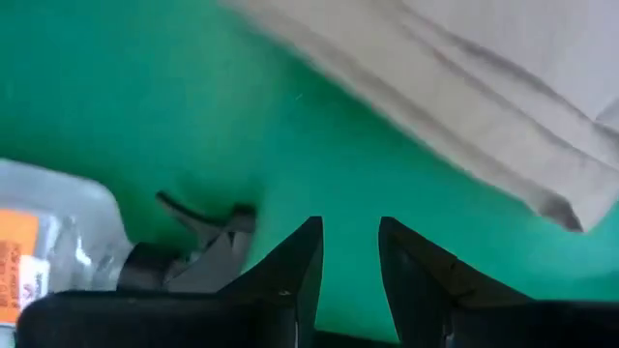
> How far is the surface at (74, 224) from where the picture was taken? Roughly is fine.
7 in
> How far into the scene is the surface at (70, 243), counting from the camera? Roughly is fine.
7 in
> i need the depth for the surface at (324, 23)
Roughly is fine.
6 in
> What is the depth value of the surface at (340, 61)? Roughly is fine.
6 in
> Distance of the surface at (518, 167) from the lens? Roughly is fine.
7 in
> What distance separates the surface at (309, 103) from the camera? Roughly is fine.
7 in
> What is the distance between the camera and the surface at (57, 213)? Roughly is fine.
6 in
